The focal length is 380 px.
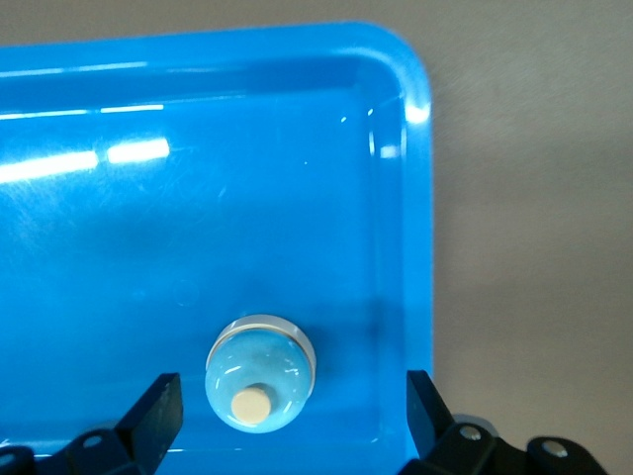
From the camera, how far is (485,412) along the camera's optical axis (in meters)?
0.24

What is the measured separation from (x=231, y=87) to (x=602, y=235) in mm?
222

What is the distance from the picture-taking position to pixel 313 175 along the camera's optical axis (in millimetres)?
210

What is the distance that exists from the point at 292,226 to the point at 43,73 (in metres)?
0.14

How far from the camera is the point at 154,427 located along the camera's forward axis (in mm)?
125

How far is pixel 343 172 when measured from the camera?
209 millimetres

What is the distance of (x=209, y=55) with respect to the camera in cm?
17.3

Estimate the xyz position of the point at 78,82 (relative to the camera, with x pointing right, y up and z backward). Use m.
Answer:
(-0.116, 0.076, -0.184)

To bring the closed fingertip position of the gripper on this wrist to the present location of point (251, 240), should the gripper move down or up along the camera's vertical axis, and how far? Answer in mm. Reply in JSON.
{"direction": "up", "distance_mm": 59}

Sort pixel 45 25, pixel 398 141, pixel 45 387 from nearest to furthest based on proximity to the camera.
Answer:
pixel 398 141, pixel 45 25, pixel 45 387

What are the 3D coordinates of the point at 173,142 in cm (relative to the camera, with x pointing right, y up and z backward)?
(-7.9, 5.3, -20.9)

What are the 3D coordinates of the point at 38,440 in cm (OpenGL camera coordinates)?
(-18.4, -13.2, -24.9)

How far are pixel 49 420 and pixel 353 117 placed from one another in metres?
0.27

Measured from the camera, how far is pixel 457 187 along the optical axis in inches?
8.39

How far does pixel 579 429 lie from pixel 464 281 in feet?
0.41

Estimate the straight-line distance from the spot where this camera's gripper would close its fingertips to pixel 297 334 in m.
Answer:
0.06

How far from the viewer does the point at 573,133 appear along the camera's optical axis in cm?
20.6

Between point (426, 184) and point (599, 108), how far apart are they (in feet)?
0.36

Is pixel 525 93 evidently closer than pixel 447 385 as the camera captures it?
Yes

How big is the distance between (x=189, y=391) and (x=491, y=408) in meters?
0.19

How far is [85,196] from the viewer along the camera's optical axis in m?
0.21

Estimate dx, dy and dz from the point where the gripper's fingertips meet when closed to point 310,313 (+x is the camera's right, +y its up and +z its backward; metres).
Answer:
(0.006, 0.016, -0.063)

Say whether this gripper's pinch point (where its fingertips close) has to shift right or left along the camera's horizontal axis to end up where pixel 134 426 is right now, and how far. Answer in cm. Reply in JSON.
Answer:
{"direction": "left", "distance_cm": 4.4}

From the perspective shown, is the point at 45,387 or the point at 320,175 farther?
the point at 45,387

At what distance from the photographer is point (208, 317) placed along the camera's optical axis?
22.9 centimetres

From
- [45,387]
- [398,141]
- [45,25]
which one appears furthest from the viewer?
[45,387]

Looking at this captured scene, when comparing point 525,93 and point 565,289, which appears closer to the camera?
point 525,93
